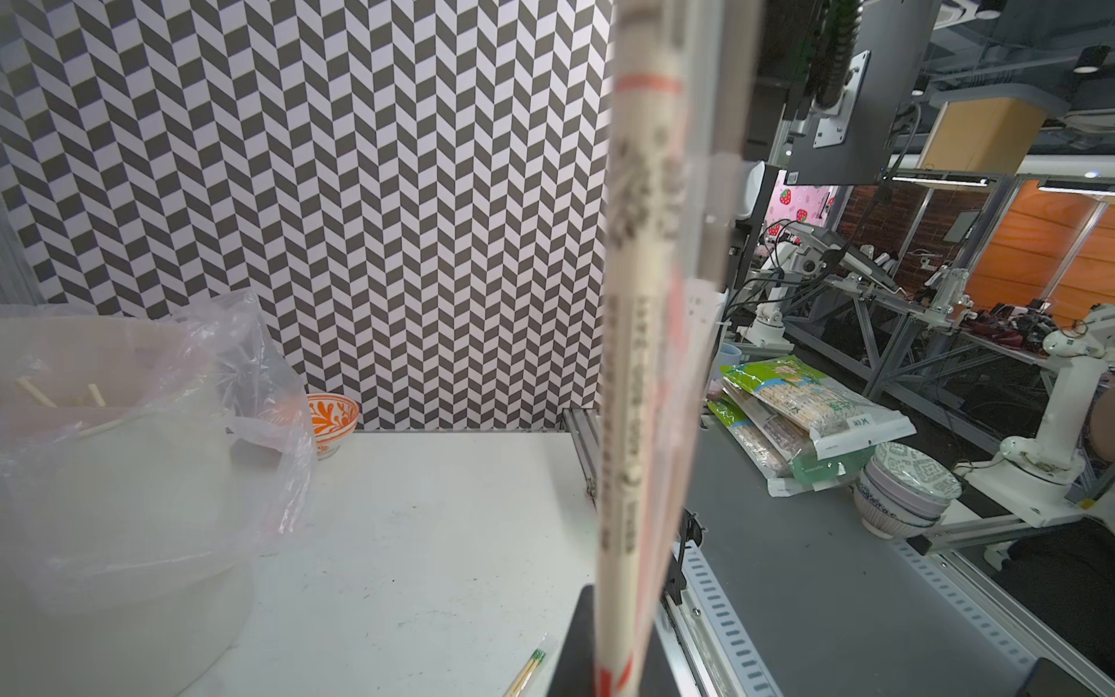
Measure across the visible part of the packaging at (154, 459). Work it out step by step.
True size ≈ 19.9 cm
Edges: (146, 320), (163, 594)
Size in pixels = √((163 − 146)² + (594 − 320)²) = 275 px
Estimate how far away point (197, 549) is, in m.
0.255
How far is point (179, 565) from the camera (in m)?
0.242
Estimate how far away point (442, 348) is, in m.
0.666
